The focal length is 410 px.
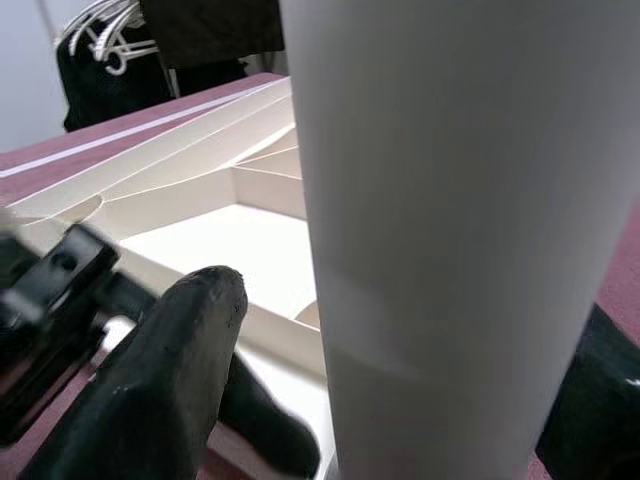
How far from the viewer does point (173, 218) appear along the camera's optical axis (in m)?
0.315

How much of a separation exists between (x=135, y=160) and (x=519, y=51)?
1.187 feet

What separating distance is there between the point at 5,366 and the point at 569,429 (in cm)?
12.6

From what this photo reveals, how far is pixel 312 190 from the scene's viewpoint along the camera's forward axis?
0.061m

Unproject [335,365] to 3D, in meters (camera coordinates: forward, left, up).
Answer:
(0.072, -0.003, -0.023)

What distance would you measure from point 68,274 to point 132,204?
206mm

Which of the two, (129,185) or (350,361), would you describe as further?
(129,185)

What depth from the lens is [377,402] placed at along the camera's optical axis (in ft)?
0.212

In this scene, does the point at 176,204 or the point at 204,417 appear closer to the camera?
the point at 204,417

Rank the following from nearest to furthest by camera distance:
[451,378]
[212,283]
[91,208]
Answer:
[451,378] < [212,283] < [91,208]

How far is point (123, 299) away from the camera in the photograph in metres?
0.117

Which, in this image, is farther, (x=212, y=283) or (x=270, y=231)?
(x=270, y=231)

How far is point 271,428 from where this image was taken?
0.100 m

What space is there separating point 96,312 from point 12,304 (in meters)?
0.020

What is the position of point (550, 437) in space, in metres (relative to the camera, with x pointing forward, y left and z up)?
(0.066, -0.038, -0.033)

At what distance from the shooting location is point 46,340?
0.350ft

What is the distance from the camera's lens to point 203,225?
310 millimetres

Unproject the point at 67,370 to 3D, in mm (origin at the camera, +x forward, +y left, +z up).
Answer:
(120, 76, -40)

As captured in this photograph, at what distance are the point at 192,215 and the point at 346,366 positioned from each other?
0.909ft

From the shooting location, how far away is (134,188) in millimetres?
336

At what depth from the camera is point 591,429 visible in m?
0.060

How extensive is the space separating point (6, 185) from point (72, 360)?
0.415 m

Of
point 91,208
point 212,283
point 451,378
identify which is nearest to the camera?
point 451,378
